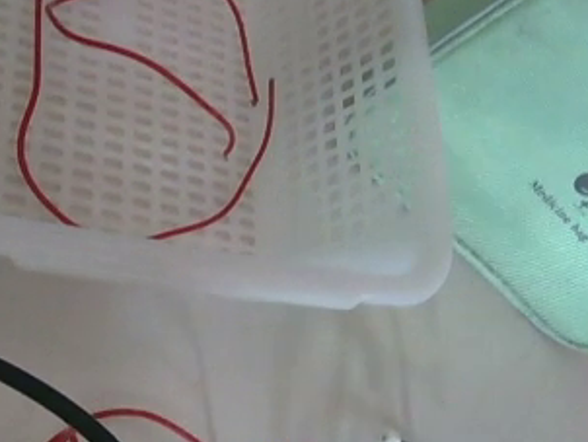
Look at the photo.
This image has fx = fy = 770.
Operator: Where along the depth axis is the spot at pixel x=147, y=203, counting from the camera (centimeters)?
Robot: 39.0
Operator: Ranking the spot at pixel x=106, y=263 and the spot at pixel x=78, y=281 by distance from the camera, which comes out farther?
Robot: spot at pixel x=78, y=281
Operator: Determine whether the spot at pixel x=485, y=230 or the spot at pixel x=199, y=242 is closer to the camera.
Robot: spot at pixel x=199, y=242
